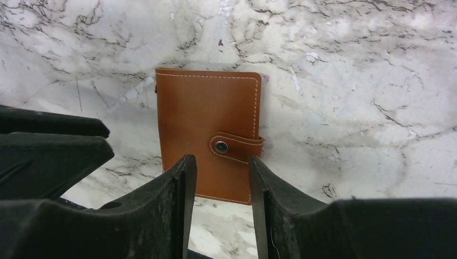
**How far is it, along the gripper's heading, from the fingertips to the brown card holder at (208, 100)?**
4.4cm

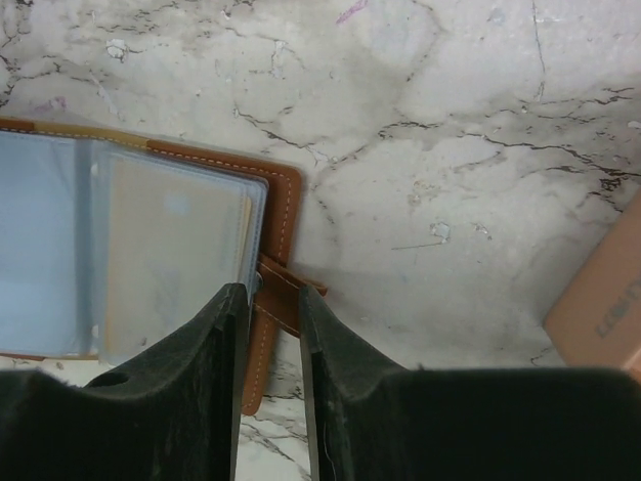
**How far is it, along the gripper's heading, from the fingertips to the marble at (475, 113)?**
3.7cm

